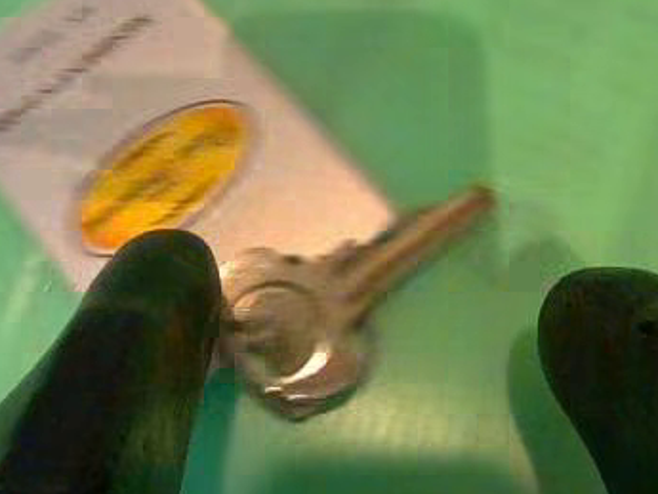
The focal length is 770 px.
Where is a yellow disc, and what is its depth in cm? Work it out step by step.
Position in the image: (180, 164)
Edge pixels: (81, 229), (247, 123)
Apparent span = sqrt((247 - 81)^2 + (229 - 123)^2) = 197 px
Physical span: about 3.2 cm
Distance from the camera = focal length * physical span / apparent span = 770 * 3.2 / 197 = 12.5 cm
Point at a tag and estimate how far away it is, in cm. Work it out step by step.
Position in the image: (117, 113)
Edge pixels: (44, 242), (262, 70)
Apparent span = sqrt((262 - 44)^2 + (242 - 70)^2) = 278 px
Physical span: about 4.7 cm
Distance from the camera = focal length * physical span / apparent span = 770 * 4.7 / 278 = 13.0 cm
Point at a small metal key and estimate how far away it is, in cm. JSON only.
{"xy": [298, 342], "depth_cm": 11.1}
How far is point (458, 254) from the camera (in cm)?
12.2
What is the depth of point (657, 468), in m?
0.079
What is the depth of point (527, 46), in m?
0.137
